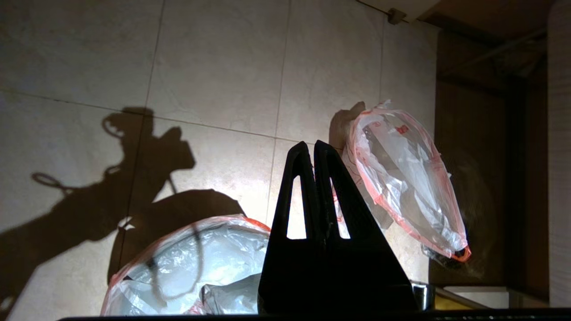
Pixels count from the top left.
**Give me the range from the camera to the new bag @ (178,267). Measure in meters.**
0.402 meters.

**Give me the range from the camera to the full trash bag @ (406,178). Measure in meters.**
0.617 meters.

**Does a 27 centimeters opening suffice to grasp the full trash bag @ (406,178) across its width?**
Yes.

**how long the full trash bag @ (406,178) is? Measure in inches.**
13.8 inches.

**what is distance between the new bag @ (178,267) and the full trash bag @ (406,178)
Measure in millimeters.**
474 millimeters.

